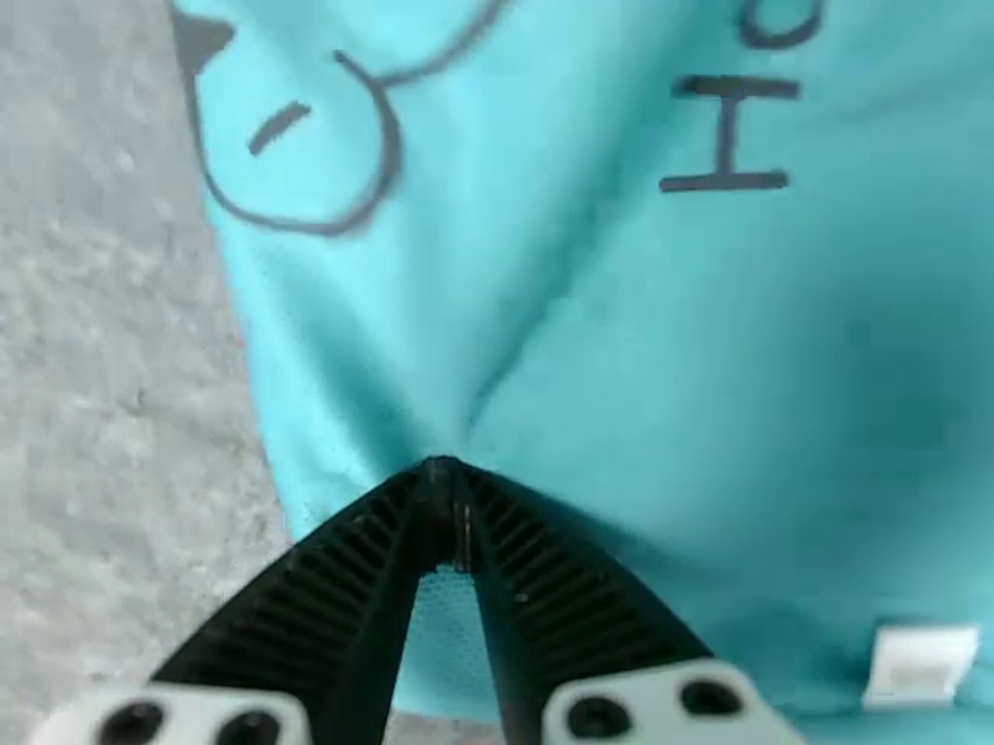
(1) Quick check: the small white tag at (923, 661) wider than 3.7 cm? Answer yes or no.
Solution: no
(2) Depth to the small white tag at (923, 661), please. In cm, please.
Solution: around 12.1 cm
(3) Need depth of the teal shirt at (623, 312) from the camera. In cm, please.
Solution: around 11.6 cm
